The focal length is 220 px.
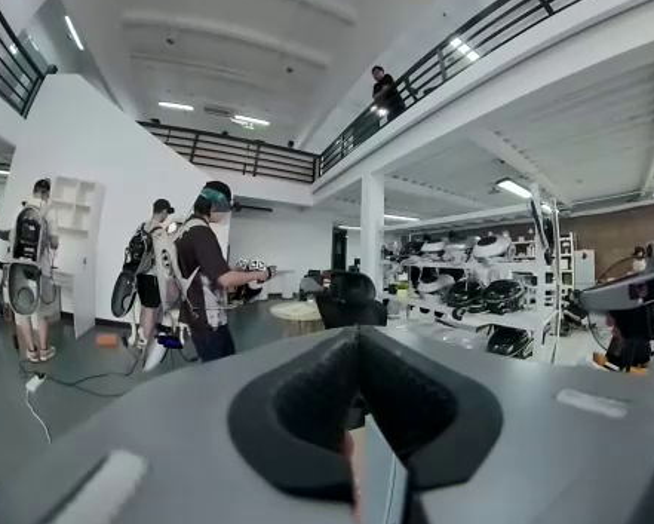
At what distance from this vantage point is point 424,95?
7.166ft

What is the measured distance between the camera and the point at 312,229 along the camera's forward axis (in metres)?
6.157

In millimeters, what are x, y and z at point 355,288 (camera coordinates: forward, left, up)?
(1227, -151, -148)

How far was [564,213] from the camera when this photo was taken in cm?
358.3

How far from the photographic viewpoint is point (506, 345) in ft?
4.593

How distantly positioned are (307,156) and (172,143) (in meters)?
3.131

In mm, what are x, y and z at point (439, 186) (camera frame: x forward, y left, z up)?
(3905, -2245, 1467)

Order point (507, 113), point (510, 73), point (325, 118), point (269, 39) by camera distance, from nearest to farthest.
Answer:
point (510, 73) < point (507, 113) < point (269, 39) < point (325, 118)

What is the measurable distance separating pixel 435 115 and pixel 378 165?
1032mm

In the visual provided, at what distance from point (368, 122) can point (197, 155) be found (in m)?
3.621

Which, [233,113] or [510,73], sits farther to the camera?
[233,113]

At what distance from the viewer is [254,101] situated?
5.978 metres

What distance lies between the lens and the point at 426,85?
2.075 metres

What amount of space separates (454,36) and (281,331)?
458.4 cm

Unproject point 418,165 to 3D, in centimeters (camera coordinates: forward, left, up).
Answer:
(310.2, -144.7, 150.6)

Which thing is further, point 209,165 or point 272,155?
point 272,155

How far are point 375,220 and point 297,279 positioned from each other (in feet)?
11.693

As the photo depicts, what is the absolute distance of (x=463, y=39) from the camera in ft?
4.800

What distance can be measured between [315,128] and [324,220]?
284.3cm

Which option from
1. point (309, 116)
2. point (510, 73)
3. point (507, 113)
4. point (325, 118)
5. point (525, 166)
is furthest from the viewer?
point (309, 116)

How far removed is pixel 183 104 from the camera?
5719mm

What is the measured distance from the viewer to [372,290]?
3.980ft

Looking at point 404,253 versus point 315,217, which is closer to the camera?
point 404,253
